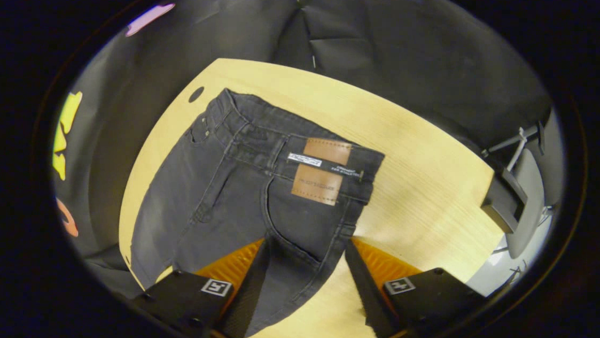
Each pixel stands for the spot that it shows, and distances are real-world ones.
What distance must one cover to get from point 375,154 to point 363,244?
9.5cm

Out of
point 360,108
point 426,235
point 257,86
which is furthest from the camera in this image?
point 257,86

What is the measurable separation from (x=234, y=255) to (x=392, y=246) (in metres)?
0.14

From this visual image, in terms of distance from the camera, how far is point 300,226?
156 millimetres

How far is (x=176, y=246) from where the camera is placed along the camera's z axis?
0.647 feet

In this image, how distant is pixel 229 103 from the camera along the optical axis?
238mm

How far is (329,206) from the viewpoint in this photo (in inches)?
6.04

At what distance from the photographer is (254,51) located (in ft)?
1.52

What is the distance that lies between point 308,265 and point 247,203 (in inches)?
3.85

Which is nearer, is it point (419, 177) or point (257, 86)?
point (419, 177)

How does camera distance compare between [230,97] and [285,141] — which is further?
[230,97]

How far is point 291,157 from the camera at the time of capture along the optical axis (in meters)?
0.18

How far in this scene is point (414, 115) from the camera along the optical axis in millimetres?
151

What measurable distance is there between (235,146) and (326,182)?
0.12 metres

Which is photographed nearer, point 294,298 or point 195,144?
point 294,298

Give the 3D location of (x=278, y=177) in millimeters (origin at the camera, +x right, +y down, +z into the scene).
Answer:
(-22, 10, 175)

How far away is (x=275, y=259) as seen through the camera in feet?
0.49

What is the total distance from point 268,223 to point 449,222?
0.607 ft

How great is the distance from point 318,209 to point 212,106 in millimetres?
261

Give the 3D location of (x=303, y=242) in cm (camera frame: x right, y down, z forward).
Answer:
(0.3, 7.9, 14.9)

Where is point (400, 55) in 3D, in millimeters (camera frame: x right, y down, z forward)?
(369, -483, 420)

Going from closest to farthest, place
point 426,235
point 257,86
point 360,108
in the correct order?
point 426,235, point 360,108, point 257,86

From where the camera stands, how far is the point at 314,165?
166 millimetres
